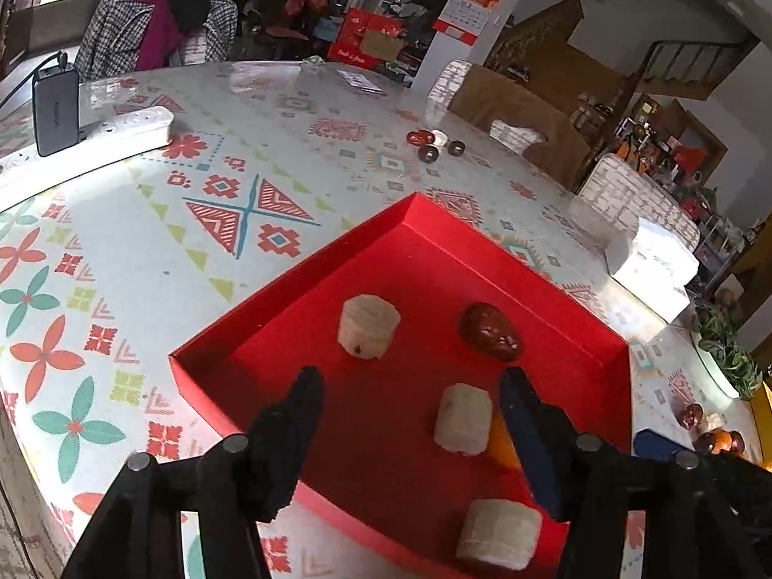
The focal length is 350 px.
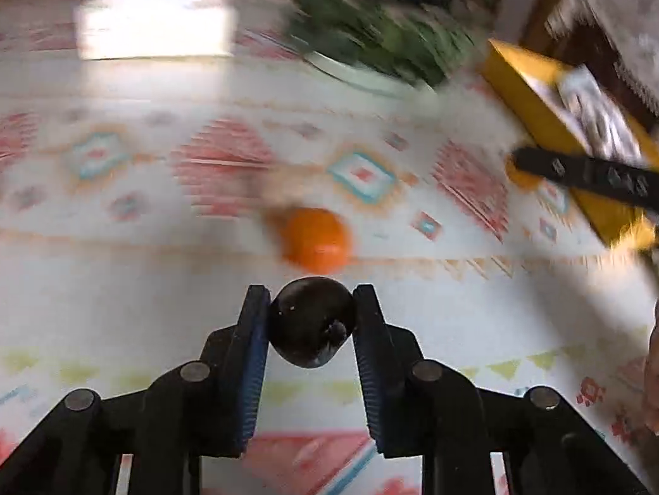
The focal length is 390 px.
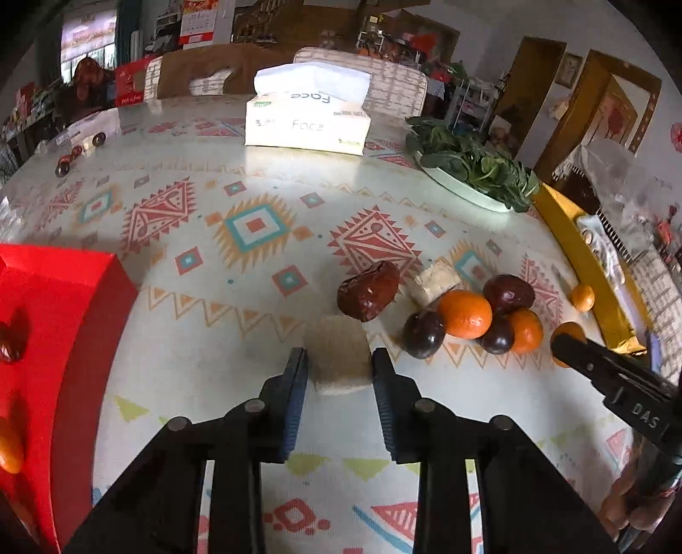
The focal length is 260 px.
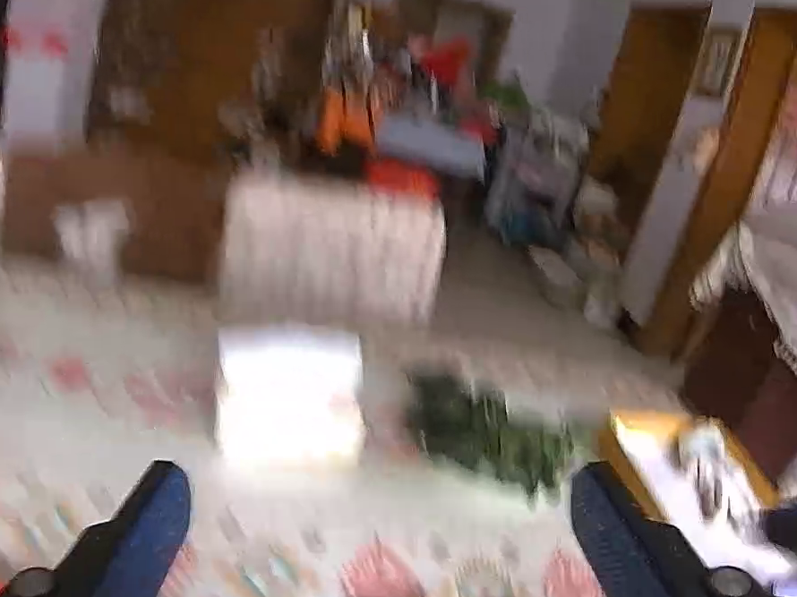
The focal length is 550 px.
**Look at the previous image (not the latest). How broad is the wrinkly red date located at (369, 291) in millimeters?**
24 millimeters.

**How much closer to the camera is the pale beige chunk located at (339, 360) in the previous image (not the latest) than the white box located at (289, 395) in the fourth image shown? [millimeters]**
395 millimeters.

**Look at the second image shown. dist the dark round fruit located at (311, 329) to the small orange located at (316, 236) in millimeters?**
82 millimeters.

